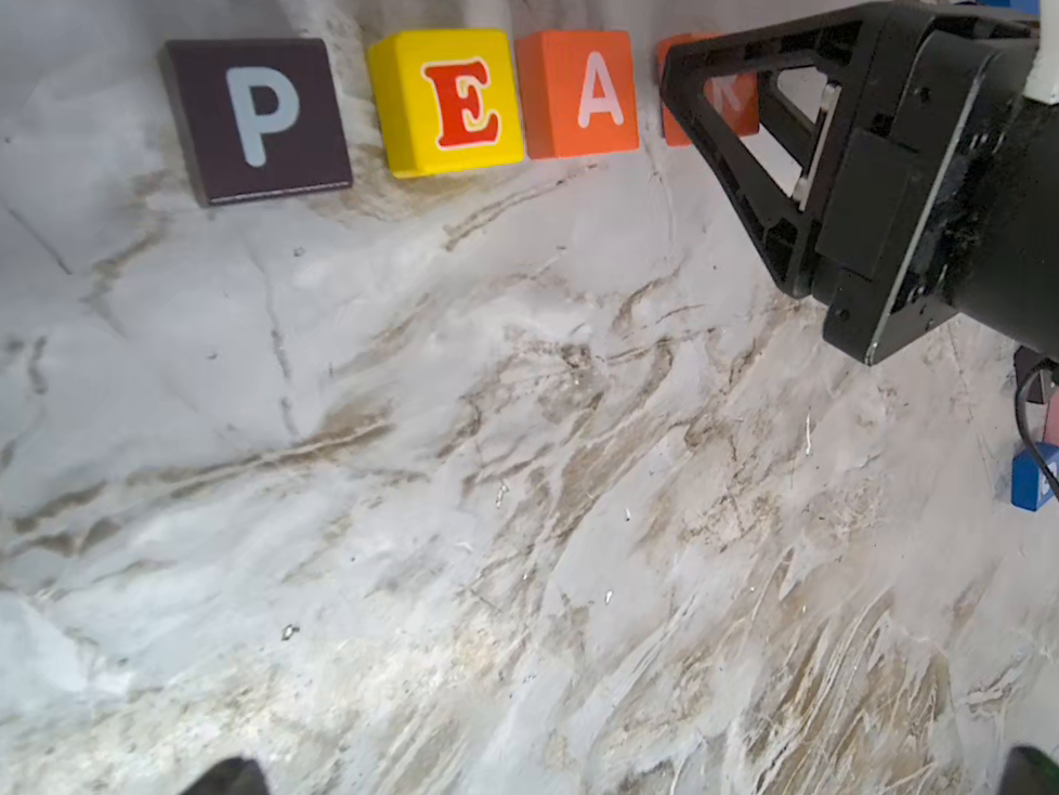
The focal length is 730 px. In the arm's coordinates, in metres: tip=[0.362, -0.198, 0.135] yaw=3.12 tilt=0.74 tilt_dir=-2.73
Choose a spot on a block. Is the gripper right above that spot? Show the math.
Block: at (440, 74)
Spot straight below the gripper: (332, 522)
Error right in the picture ≈ 0.023 m
Error up in the picture ≈ 0.101 m
Picture right, in the arm's axes = (cos(yaw), sin(yaw)) = (cos(3.12), sin(3.12)) = (-1.000, 0.022)
Picture up, in the arm's axes = (-sin(yaw), cos(yaw)) = (-0.022, -1.000)
Move = error right × picture right + error up × picture up = 0.023 × (-1.000, 0.022) + 0.101 × (-0.022, -1.000) = (-0.025, -0.100) m
Goal = tip + move = (0.362, -0.198) + (-0.025, -0.100) = (0.337, -0.298) m
Distance to move = √((-0.025)² + (-0.100)²) = 0.103 m
Lined up (within 0.02 m)? 0.103 ≥ 0.02, so no
